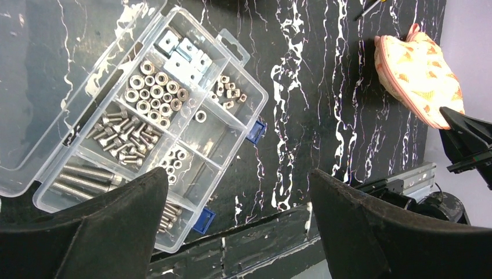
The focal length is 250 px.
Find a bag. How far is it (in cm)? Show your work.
Position in the image: (417, 78)
Edge pixels: (382, 36), (450, 108)
Size in pixels = sqrt((450 - 382)^2 + (108 - 36)^2) = 99 px
Real size: about 15.7 cm
Distance = focal length * real size / size in pixels = 250 * 15.7 / 99 = 39.6 cm
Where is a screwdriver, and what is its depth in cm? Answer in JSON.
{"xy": [362, 14], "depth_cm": 42.2}
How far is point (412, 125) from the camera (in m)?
0.59
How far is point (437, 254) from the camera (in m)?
0.05
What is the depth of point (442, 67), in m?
0.43
